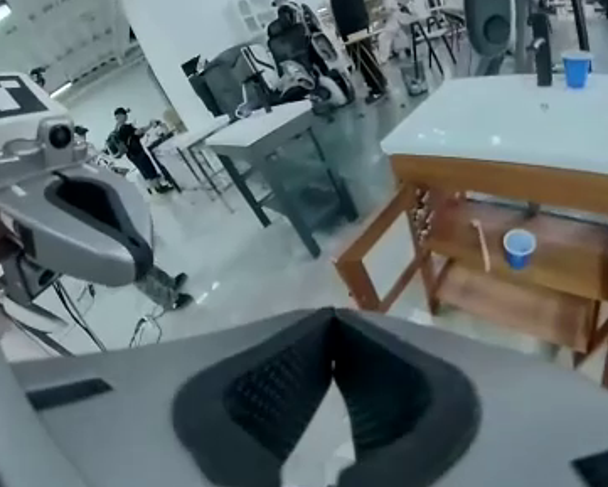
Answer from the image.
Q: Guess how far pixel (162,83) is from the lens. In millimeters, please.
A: It's about 2308 mm away.
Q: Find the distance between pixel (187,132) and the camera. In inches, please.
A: It's 104.9 in away.
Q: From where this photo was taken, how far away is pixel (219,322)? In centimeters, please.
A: Looks like 146.5 cm.
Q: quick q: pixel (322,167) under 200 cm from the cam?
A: Yes.
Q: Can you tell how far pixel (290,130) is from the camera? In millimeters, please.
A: The camera is 1104 mm from pixel (290,130).
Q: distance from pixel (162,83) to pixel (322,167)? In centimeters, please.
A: My estimate is 237.1 cm.
